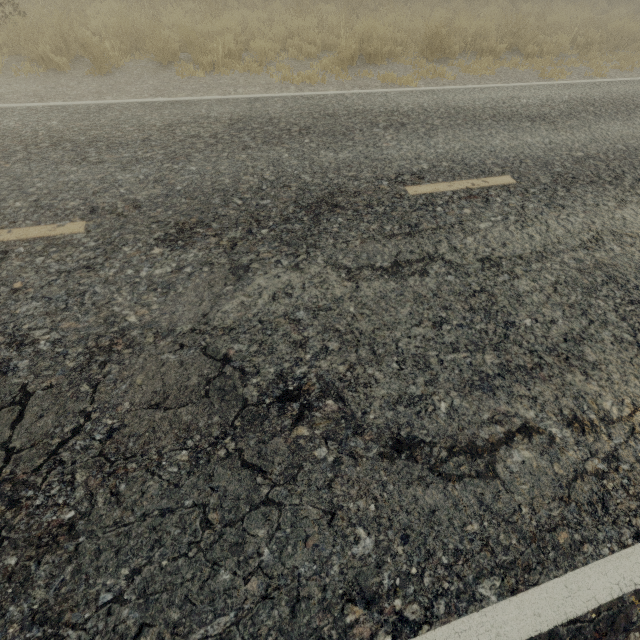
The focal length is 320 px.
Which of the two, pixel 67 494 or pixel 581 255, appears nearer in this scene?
pixel 67 494

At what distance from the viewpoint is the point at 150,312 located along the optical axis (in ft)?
8.43

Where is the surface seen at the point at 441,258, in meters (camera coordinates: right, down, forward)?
(1.19, -0.60, 3.15)

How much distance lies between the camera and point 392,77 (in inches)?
273

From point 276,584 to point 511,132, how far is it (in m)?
6.40

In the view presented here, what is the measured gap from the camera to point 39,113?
4.81 m

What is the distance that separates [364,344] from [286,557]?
145 cm

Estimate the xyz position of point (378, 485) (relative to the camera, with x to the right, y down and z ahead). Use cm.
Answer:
(36, 101, 195)

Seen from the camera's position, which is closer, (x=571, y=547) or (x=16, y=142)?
(x=571, y=547)

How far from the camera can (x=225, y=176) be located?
151 inches

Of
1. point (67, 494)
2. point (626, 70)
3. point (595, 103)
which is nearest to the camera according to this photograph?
point (67, 494)

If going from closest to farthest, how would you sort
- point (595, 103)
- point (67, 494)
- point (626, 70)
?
point (67, 494) < point (595, 103) < point (626, 70)

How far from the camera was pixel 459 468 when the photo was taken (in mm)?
2037

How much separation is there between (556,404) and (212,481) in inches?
95.4

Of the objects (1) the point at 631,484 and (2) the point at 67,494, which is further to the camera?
(1) the point at 631,484

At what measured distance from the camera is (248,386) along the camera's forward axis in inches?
89.0

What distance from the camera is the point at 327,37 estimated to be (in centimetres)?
852

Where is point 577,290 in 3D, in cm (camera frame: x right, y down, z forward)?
(242, -28, 300)

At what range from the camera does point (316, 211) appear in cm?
349

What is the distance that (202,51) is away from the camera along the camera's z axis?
22.9 ft

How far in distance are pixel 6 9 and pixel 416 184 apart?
12.0 metres

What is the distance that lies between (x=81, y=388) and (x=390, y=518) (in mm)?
2169

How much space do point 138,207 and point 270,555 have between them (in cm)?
338
